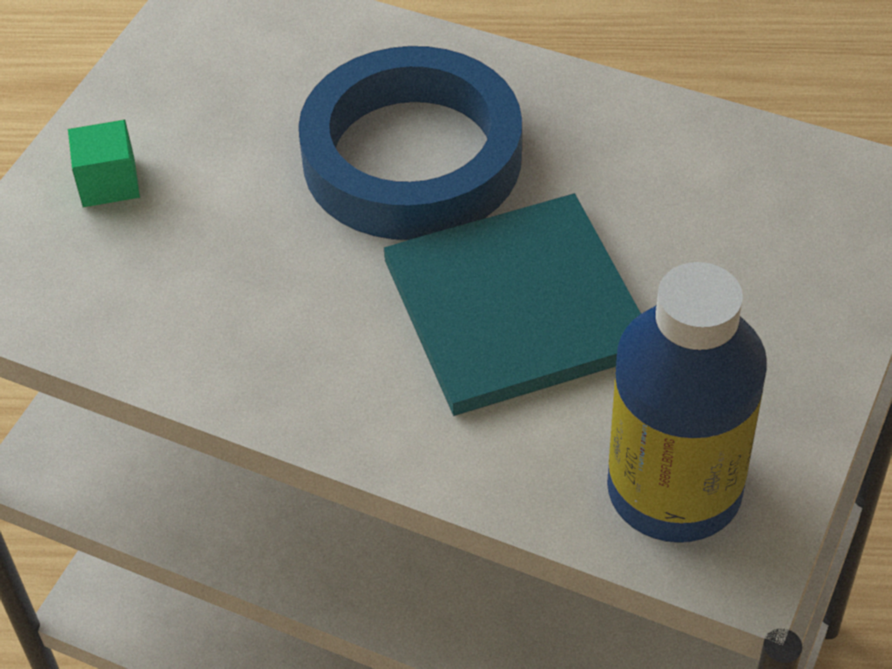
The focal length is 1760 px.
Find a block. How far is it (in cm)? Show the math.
Location: (103, 163)
Edge pixels: (96, 124), (109, 202)
Span in pixels = sqrt((109 - 96)**2 + (202 - 124)**2) = 79 px
True span ~ 3.7 cm
Distance = focal length * true span / span in pixels = 1760 * 3.7 / 79 = 82.4 cm
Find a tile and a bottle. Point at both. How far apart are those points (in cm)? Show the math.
Tile: pixel (513, 302), depth ~ 77.4 cm
Bottle: pixel (685, 408), depth ~ 63.9 cm
Difference in the image plane ~ 7.0 cm
Depth difference = 77.4 - 63.9 = 13.5 cm
Distance = sqrt(difference in the image plane**2 + depth difference**2) = sqrt(7.0**2 + 13.5**2) = 15.2 cm
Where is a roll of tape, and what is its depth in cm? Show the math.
Location: (409, 84)
Edge pixels: (301, 157), (521, 127)
Span in pixels = sqrt((521 - 301)**2 + (157 - 127)**2) = 222 px
True span ~ 10.3 cm
Distance = focal length * true span / span in pixels = 1760 * 10.3 / 222 = 81.7 cm
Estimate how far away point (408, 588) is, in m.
0.862
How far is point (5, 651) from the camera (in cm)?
118.9
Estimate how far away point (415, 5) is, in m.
1.582
